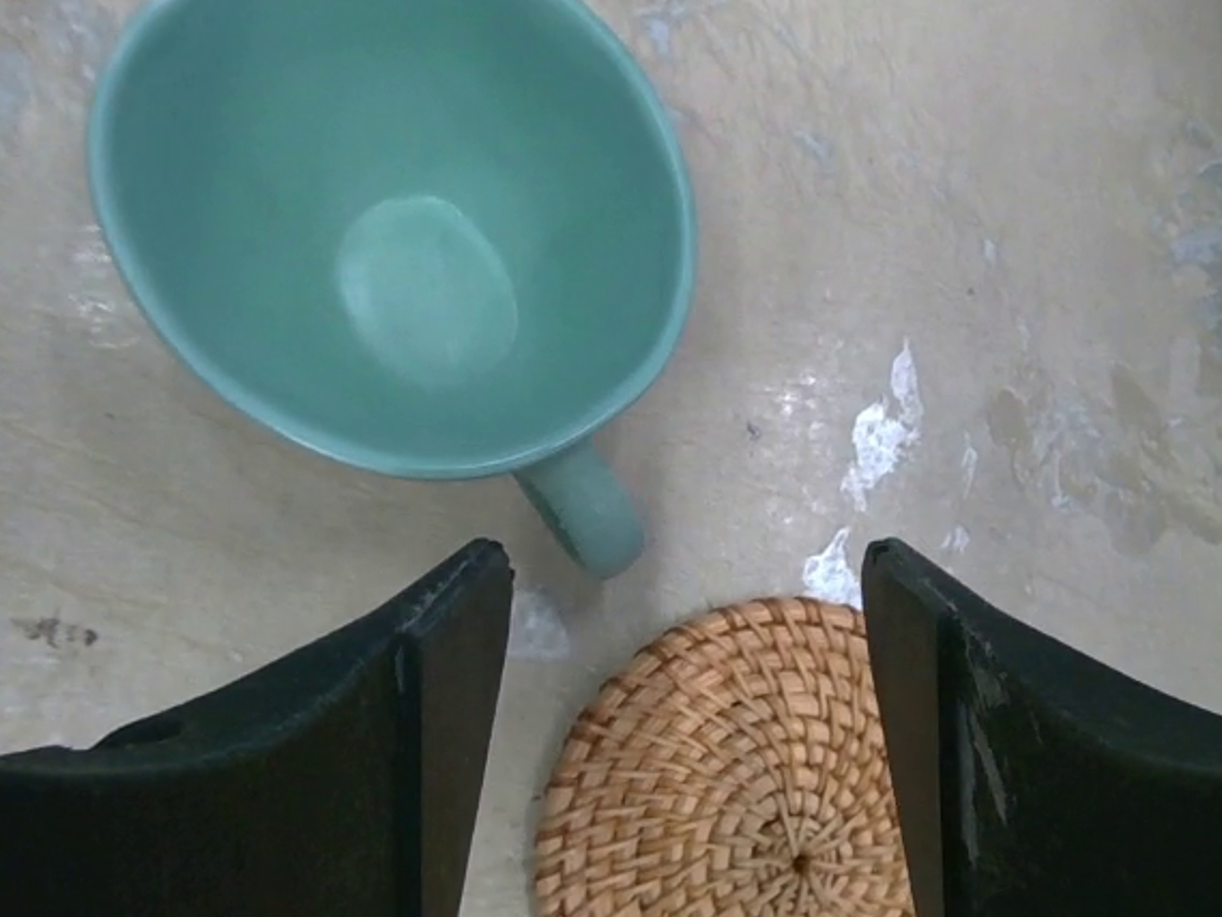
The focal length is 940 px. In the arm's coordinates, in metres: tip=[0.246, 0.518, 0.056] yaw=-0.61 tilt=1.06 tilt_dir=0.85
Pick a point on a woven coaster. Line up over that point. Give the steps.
Woven coaster: at (720, 825)
Where the gripper would land: (638, 567)
Gap right in the picture: about 0.017 m
Gap up in the picture: about -0.054 m
Picture right, in the arm's axes = (cos(yaw), sin(yaw)) = (cos(-0.61), sin(-0.61)) = (0.820, -0.573)
Picture up, in the arm's axes = (-sin(yaw), cos(yaw)) = (0.573, 0.820)
Move = gap right * picture right + gap up * picture up = 0.017 * (0.820, -0.573) + (-0.054) * (0.573, 0.820) = (-0.017, -0.054) m
Goal = tip + move = (0.246, 0.518) + (-0.017, -0.054) = (0.229, 0.464) m
Distance to move = sqrt((-0.017)^2 + (-0.054)^2) = 0.057 m
Lined up to begin with (within 0.02 m)? 0.057 >= 0.02, so no
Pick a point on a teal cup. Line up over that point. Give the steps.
Teal cup: at (391, 187)
Where the gripper would land: (638, 567)
Gap right in the picture: about -0.054 m
Gap up in the picture: about 0.077 m
Picture right, in the arm's axes = (cos(yaw), sin(yaw)) = (cos(-0.61), sin(-0.61)) = (0.820, -0.573)
Picture up, in the arm's axes = (-sin(yaw), cos(yaw)) = (0.573, 0.820)
Move = gap right * picture right + gap up * picture up = -0.054 * (0.820, -0.573) + 0.077 * (0.573, 0.820) = (0.000, 0.094) m
Goal = tip + move = (0.246, 0.518) + (0.000, 0.094) = (0.246, 0.612) m
Distance to move = sqrt(0.000^2 + 0.094^2) = 0.094 m
Lined up to begin with (within 0.02 m)? 0.094 >= 0.02, so no
